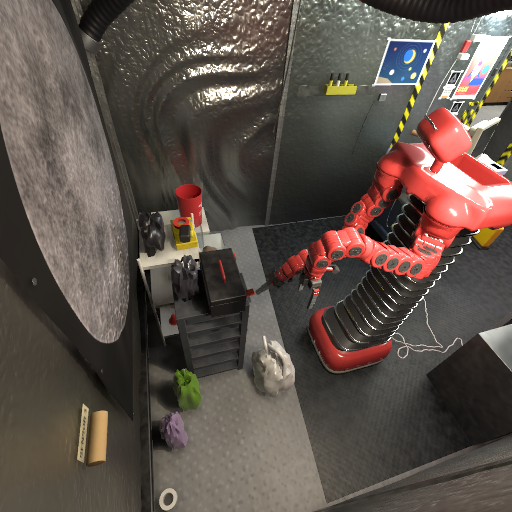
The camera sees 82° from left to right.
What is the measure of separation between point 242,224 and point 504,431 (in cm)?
250.7

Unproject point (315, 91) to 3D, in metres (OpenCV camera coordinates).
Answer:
(0.463, -1.280, 2.277)

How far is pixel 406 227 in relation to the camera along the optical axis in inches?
58.92

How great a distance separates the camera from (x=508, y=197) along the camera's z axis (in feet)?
3.56

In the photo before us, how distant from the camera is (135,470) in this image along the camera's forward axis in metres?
1.40

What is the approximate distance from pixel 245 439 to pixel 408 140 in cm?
296.6

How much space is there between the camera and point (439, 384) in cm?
203.9

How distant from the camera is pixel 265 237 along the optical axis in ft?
9.98

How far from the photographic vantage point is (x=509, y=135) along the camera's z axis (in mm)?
3400

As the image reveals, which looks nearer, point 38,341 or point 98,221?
point 38,341

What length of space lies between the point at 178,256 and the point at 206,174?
46.71 inches

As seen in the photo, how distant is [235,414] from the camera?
1.87 metres

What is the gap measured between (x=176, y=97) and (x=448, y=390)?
9.041 ft

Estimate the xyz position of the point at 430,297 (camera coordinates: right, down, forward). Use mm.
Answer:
(1585, 377, 2658)

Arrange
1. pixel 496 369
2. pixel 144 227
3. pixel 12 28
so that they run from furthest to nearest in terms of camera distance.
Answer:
pixel 496 369 → pixel 144 227 → pixel 12 28

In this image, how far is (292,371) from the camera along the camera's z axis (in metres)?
1.84

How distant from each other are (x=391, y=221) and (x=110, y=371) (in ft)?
8.71

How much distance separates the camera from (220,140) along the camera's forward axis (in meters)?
2.38

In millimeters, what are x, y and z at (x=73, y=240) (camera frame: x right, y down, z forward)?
(-587, -50, 940)

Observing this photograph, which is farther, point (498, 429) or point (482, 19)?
point (482, 19)

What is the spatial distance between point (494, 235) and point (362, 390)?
2.29 meters

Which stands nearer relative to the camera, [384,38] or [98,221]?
[98,221]

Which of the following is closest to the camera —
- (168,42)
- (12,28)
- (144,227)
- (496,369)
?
(12,28)
